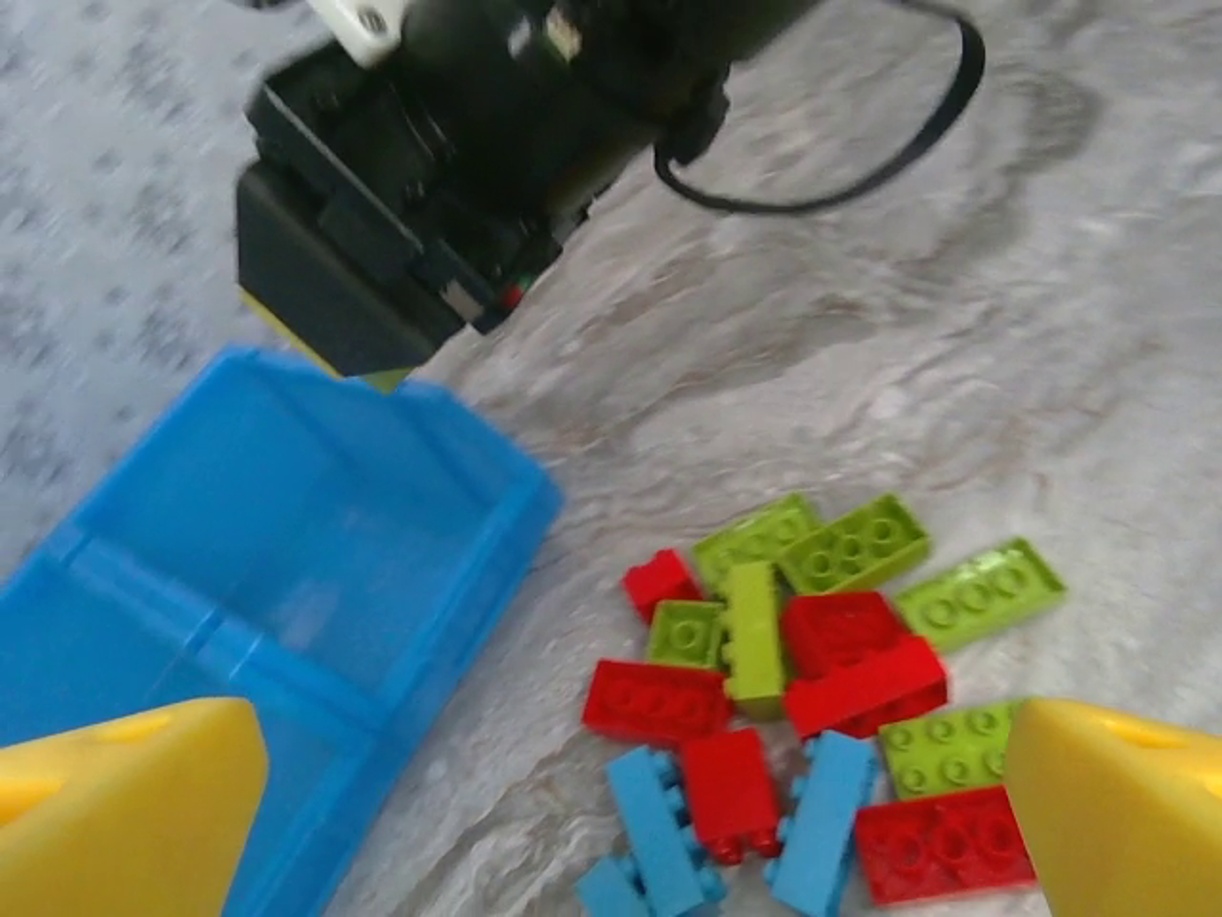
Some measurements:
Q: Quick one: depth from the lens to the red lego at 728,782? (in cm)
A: The depth is 29.4 cm.
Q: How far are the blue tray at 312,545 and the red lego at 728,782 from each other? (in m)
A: Around 0.331 m.
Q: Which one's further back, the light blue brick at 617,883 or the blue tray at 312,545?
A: The blue tray.
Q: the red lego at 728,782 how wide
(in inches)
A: That'd be about 1.4 in.
